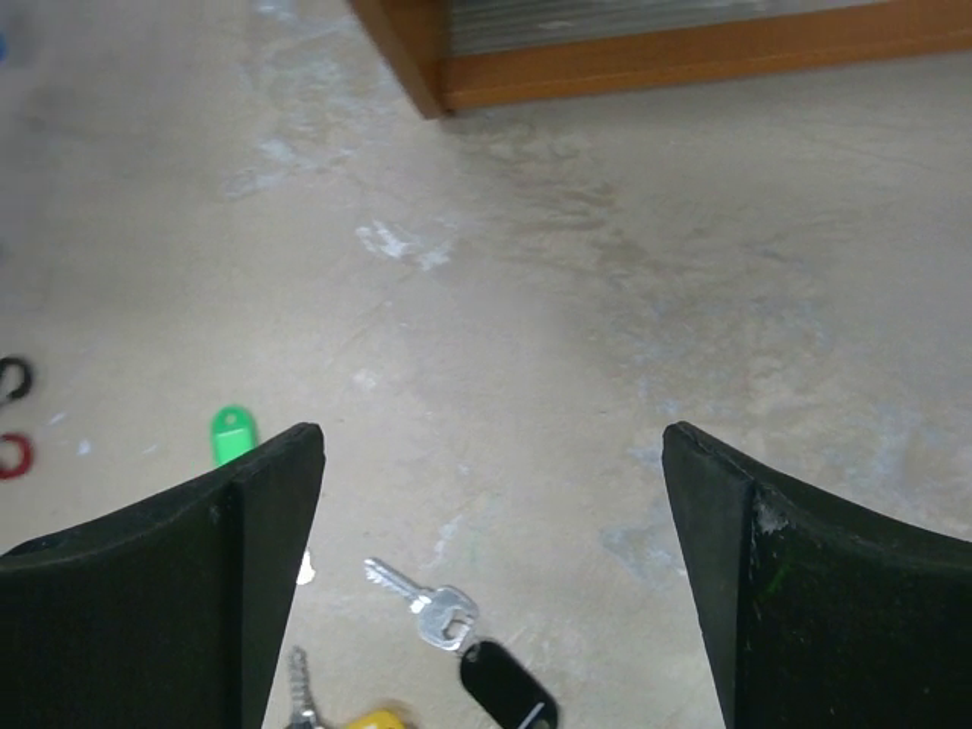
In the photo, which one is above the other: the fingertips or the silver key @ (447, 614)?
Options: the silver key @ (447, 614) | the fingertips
the fingertips
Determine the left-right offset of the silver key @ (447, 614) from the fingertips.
left: 2.0 centimetres
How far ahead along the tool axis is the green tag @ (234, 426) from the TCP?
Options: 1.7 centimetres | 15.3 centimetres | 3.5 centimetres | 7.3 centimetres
7.3 centimetres
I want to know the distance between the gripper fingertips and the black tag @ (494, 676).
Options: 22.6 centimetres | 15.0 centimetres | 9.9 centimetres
15.0 centimetres
